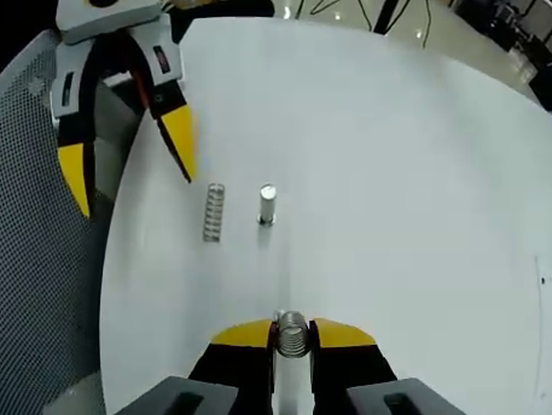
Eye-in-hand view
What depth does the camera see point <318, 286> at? 0.214 m
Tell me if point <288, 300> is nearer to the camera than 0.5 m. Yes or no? yes
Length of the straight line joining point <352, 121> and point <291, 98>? 0.080 m
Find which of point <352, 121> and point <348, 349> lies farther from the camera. point <352, 121>
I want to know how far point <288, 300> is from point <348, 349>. 0.133 m
